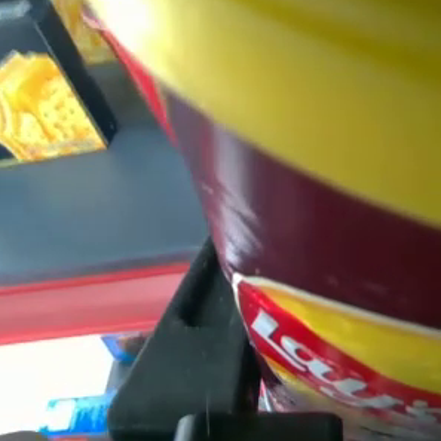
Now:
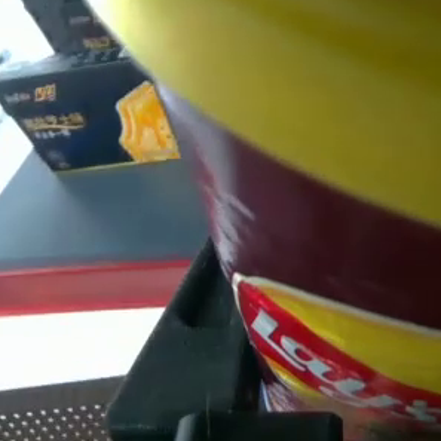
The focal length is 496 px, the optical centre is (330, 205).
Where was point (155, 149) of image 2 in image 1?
[40, 142]
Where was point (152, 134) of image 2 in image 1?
[33, 122]
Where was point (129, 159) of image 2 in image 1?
[9, 156]
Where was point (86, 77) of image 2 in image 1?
out of view
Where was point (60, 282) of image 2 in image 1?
out of view
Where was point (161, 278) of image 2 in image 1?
[44, 302]
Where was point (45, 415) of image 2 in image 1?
out of view
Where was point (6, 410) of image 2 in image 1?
out of view
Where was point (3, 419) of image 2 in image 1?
out of view
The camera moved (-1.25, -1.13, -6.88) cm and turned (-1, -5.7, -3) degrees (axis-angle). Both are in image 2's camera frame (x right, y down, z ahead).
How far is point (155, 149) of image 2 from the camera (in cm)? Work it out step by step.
In image 1: (40, 142)
Lens distortion: small
Without the rotation = (40, 142) rotated by (1, 5.7, 3) degrees = (106, 123)
Disparity in x = 106 − 155 = -49 px
Pixels from centre = 106 − 330 = -224 px
Depth = (focal length × move right − pixels from centre × move ahead) ÷ disparity = (496 × (-1.25) − (-224) × (-6.88)) ÷ (-49) = (-620 − 1541.12) ÷ (-49) = -2161.12 ÷ (-49) = 44.1 cm
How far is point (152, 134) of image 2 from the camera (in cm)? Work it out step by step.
In image 1: (33, 122)
Lens distortion: small
Without the rotation = (33, 122) rotated by (1, 5.7, 3) degrees = (100, 104)
Disparity in x = 100 − 152 = -52 px
Pixels from centre = 100 − 330 = -230 px
Depth = (focal length × move right − pixels from centre × move ahead) ÷ disparity = (496 × (-1.25) − (-230) × (-6.88)) ÷ (-52) = (-620 − 1582.4) ÷ (-52) = -2202.4 ÷ (-52) = 42.4 cm
